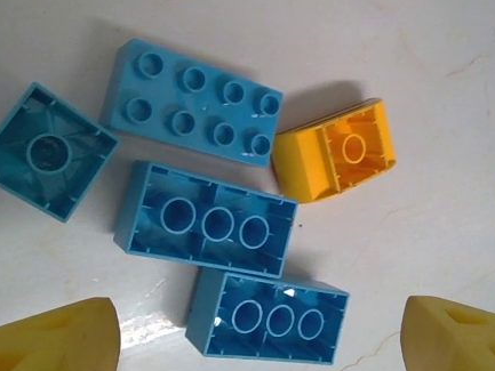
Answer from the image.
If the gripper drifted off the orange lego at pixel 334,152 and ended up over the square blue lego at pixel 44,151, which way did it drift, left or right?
left
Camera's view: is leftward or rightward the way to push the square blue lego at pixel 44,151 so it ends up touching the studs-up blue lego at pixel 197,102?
rightward
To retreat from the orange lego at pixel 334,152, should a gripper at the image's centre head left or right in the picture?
left
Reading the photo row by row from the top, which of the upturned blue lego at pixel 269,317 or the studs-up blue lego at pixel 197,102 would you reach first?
the studs-up blue lego
